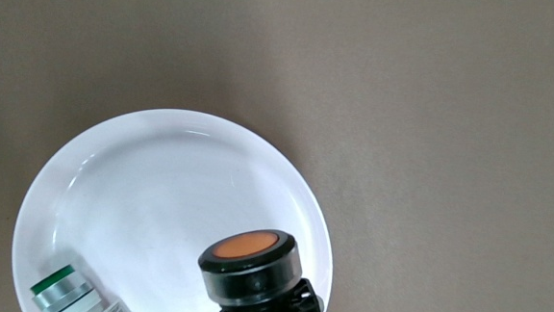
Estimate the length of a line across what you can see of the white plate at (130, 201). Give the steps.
Physical size ≈ 17.4 cm
Opposite edges: (15, 289), (302, 179)
Size in the image = √((302 − 15)² + (289 − 179)²) = 307 px
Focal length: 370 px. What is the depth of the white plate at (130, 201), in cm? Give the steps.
Distance from the camera = focal length × physical size / size in the image = 370 × 17.4 / 307 = 21.0 cm
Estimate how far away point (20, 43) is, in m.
0.210
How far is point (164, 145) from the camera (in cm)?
21.7
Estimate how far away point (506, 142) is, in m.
0.232
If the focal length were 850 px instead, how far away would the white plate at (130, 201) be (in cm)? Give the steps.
Distance from the camera = focal length × physical size / size in the image = 850 × 17.4 / 307 = 48.2 cm
